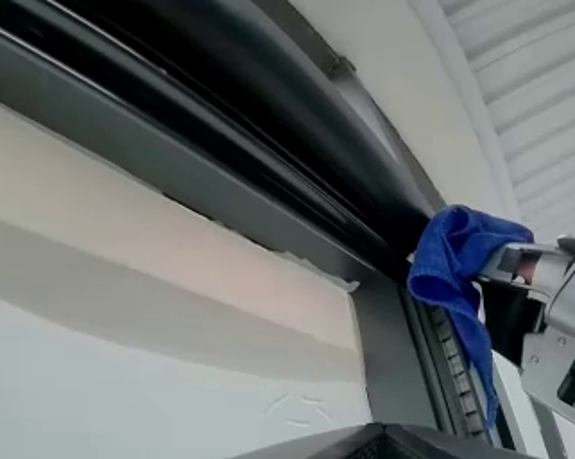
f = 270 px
Q: How far is the surface at x=405, y=176 from where the picture was taken, in metres? Reply in plain English.
A: I'd say 0.194 metres.
Q: Can you measure the surface at x=574, y=372 to the surface at x=405, y=176, in metres? Reply in plain English.
A: Just about 0.182 metres.
Q: What's the distance to the surface at x=316, y=452 from the camera position, in metres? Reply in plain English.
A: 0.069 metres from the camera.
